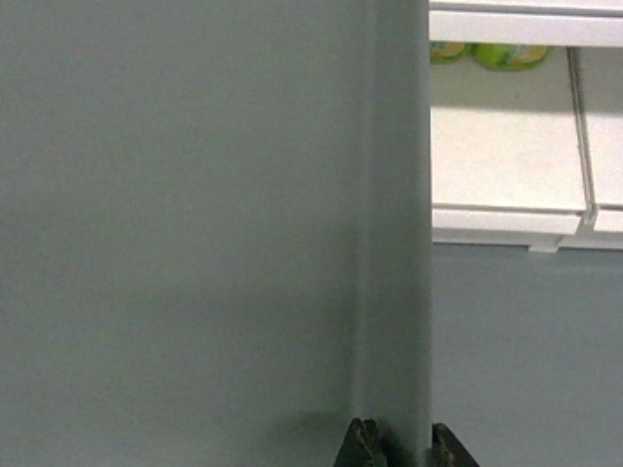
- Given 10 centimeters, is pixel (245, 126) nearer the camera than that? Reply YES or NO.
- NO
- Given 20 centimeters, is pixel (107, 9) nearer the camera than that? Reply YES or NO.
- YES
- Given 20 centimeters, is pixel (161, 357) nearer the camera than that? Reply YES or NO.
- YES
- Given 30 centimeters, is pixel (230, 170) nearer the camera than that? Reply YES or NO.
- YES
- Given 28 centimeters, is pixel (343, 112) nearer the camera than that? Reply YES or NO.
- YES
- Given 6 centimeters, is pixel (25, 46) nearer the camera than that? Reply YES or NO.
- NO
